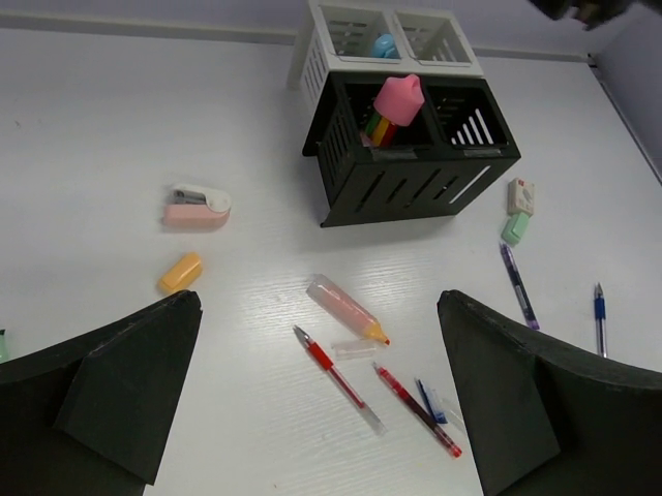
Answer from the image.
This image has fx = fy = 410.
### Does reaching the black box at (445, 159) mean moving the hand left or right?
right

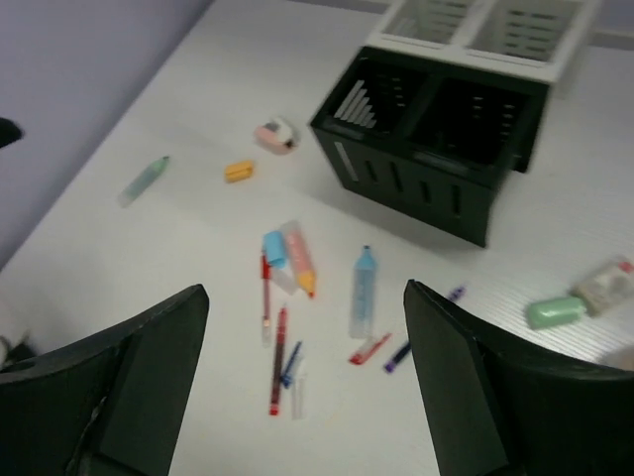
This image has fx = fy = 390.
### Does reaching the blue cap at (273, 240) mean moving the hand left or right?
left

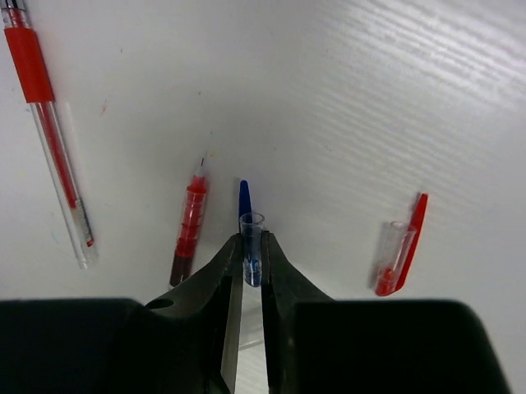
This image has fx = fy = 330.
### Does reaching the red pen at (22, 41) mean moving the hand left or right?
left

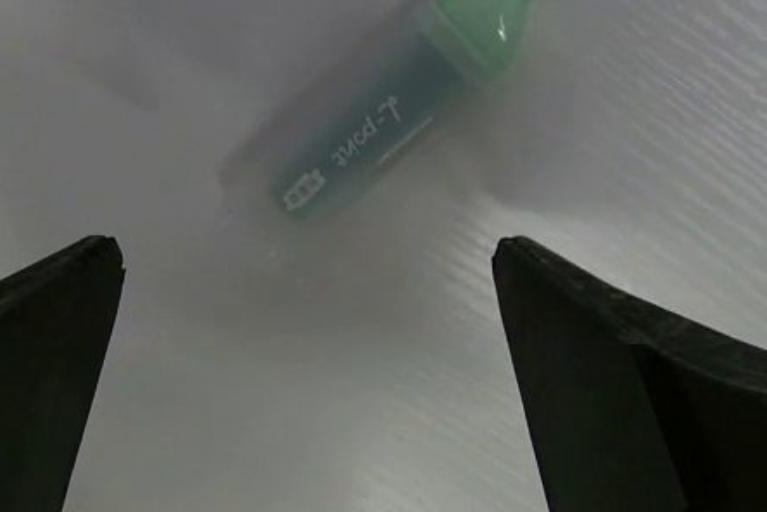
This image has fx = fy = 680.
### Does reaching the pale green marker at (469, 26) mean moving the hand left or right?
right

